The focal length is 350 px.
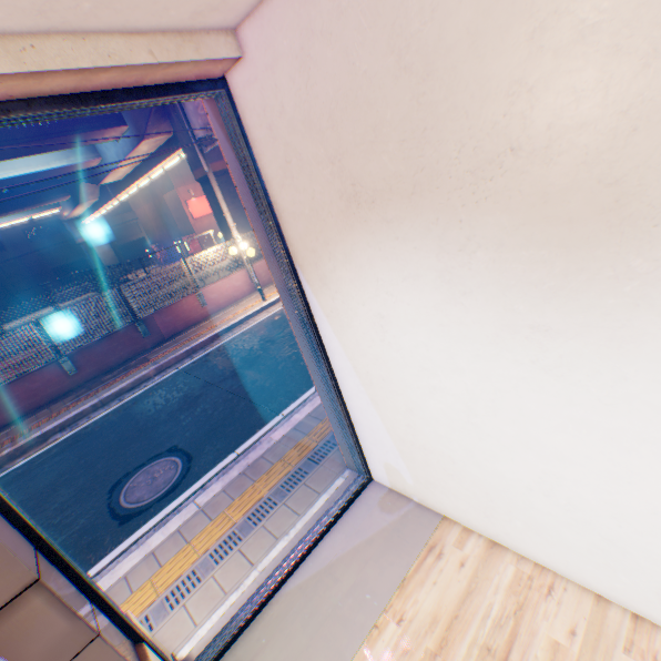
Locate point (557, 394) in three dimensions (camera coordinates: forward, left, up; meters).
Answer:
(2.08, -1.35, -0.38)

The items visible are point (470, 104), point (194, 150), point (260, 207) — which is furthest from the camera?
point (194, 150)

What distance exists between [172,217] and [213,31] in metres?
35.4

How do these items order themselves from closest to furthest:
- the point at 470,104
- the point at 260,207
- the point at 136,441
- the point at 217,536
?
the point at 470,104
the point at 260,207
the point at 217,536
the point at 136,441

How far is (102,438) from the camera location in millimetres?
7966

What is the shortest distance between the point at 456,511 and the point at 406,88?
3.51m

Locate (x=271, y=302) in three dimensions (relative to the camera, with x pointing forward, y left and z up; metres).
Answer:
(12.85, 2.13, 1.00)

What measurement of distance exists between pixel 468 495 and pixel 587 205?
2592 millimetres

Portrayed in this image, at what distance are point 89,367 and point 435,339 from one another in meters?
11.9

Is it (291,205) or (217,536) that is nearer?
(291,205)

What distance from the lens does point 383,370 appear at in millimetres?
3120

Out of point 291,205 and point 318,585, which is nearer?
point 291,205

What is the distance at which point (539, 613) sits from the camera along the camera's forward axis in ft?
8.71

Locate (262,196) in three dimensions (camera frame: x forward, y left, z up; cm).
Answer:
(299, 57, 111)

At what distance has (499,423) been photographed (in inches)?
98.2

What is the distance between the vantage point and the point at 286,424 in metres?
5.88

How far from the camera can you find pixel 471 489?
3081 mm

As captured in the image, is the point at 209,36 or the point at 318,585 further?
the point at 318,585

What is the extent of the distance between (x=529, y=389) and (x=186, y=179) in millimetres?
34023

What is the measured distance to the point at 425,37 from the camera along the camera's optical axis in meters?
1.67

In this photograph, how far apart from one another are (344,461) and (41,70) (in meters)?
4.50

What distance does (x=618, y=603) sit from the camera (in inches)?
101

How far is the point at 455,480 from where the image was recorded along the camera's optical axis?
318 cm
